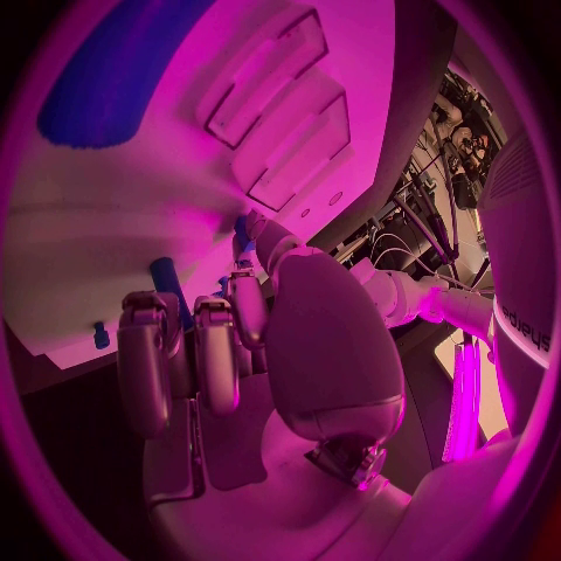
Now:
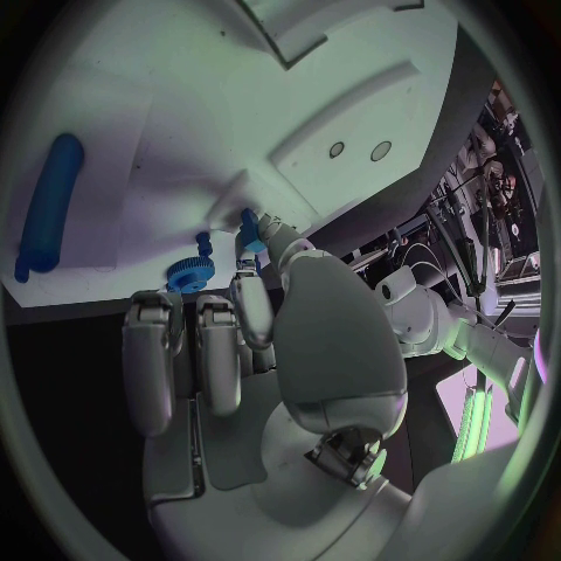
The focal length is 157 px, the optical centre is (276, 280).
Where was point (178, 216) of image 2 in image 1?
[209, 273]
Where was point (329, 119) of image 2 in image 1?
[298, 203]
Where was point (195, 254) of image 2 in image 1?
[215, 291]
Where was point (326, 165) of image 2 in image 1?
[300, 221]
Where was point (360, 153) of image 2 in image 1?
[321, 206]
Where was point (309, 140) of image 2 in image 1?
[288, 217]
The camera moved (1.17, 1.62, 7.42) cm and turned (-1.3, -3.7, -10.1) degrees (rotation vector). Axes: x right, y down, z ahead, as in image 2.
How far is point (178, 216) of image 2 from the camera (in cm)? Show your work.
In image 1: (209, 273)
Lens distortion: too large to triangulate
Estimated depth ≈ 10.3 cm
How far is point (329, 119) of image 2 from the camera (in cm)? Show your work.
In image 1: (298, 203)
Lens distortion: too large to triangulate
Estimated depth ≈ 7.1 cm
